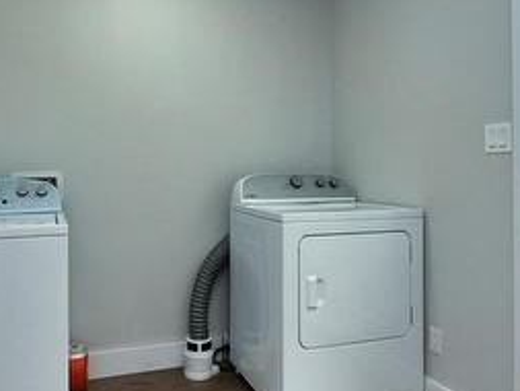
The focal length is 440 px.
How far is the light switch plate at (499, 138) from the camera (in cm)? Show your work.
Edge pixels: (498, 122), (498, 154)
Real size: about 12.1 cm
Size in the image = 154 - 122 = 32 px
Distance from the camera = focal length * real size / size in the image = 440 * 12.1 / 32 = 166.4 cm
